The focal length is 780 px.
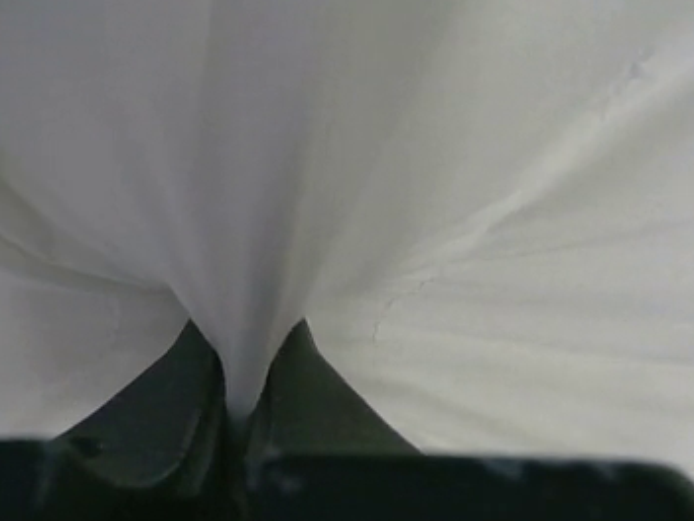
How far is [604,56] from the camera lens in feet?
0.552

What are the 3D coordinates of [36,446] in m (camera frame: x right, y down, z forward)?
(-0.013, 0.008, 0.032)

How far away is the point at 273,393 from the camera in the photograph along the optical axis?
3.60 inches

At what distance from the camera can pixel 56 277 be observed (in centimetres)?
16.4

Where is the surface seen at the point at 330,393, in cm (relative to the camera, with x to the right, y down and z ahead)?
(-0.2, 1.5, 9.2)

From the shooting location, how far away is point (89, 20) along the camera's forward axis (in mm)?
140

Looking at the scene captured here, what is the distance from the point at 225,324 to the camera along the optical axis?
118mm

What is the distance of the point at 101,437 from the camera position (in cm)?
7.7

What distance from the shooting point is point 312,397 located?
9.1cm

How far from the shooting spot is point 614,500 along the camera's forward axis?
33mm

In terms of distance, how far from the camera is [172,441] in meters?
0.076
